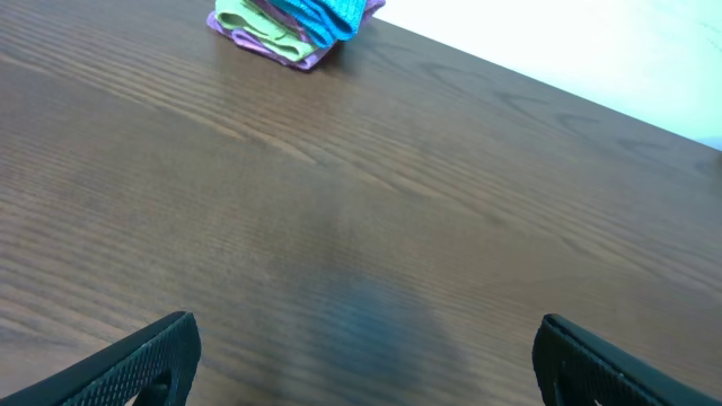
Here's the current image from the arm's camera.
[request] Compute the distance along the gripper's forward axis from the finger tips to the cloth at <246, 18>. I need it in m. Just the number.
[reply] 0.33
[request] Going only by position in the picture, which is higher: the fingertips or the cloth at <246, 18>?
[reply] the cloth at <246, 18>
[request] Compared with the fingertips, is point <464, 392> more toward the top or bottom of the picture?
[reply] bottom
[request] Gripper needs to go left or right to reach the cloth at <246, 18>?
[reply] left
